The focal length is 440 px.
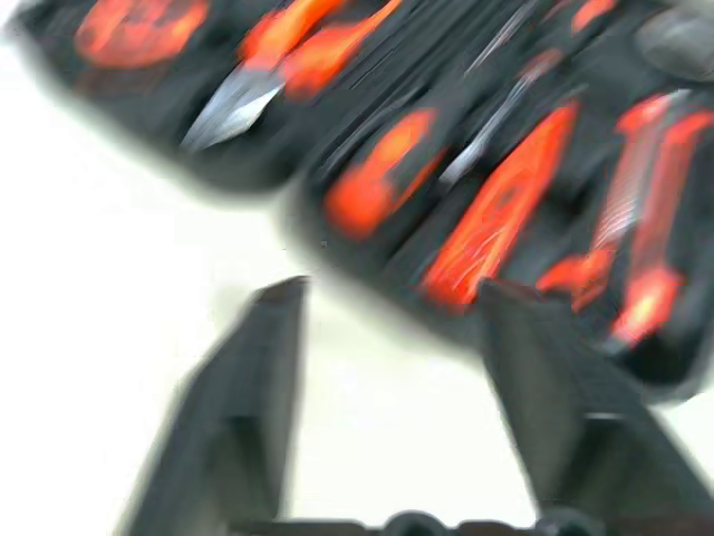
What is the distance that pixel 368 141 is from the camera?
0.161m

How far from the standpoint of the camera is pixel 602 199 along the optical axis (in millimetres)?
166

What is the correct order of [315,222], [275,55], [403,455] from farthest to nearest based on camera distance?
[275,55] > [315,222] > [403,455]

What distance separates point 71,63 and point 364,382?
160mm

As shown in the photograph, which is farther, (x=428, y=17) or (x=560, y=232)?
(x=428, y=17)

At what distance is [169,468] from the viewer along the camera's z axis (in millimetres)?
62

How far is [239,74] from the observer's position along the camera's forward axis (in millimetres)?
175

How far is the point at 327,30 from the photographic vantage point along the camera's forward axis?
19.6 cm

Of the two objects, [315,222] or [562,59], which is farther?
[562,59]

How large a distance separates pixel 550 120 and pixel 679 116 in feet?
0.209

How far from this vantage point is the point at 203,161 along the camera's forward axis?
5.93 inches

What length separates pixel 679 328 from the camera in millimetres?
136

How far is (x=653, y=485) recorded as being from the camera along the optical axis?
0.201 feet

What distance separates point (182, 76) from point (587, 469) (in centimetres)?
18.0

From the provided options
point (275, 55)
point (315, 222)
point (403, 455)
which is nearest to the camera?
point (403, 455)

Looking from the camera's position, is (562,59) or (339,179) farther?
(562,59)

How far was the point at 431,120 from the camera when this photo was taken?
6.74 inches

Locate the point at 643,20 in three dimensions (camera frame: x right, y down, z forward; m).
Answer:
(0.151, -0.131, 0.230)

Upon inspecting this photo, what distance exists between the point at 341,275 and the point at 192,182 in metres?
0.070

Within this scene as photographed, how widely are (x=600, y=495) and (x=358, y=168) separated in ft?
0.382

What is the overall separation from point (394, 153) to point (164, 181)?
8.7cm

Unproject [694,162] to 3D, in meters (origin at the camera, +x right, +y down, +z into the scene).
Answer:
(0.137, -0.044, 0.177)

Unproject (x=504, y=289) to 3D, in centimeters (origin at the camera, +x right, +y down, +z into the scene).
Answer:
(3.3, 0.4, 10.0)
